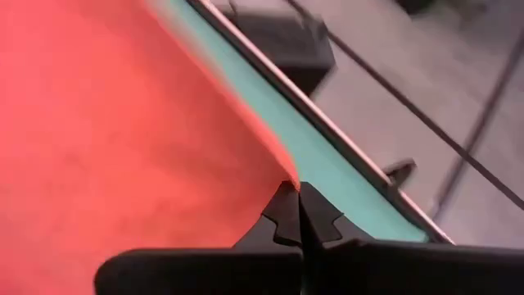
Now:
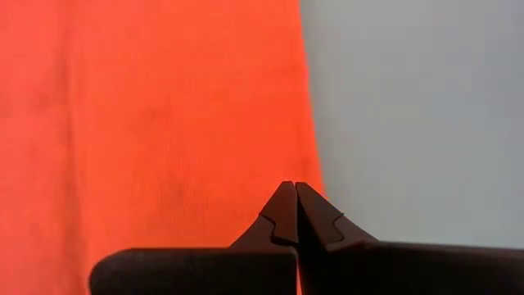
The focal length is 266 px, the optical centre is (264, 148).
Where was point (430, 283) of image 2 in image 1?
on the gripper
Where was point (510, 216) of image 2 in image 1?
hidden
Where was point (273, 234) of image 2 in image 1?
on the gripper
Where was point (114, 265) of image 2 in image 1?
on the gripper
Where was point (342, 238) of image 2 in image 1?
on the gripper
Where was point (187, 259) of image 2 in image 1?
on the gripper
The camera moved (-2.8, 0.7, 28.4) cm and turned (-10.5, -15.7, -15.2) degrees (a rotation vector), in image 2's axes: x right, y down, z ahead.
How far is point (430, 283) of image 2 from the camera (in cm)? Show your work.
In image 1: it moves with the camera, so can't triangulate
Depth by eye ≈ 3.5 cm
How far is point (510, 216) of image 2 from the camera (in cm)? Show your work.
In image 1: hidden, so can't triangulate
Depth by eye ≈ 16.7 cm
